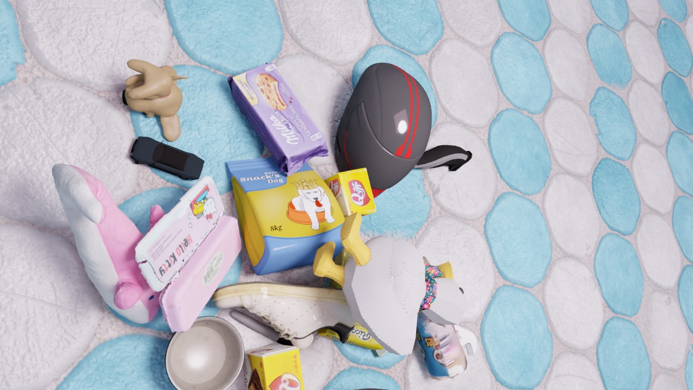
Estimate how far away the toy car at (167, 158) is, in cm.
80.1
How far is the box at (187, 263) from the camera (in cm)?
72.3
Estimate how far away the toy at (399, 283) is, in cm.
77.4
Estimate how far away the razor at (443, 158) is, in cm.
108.2
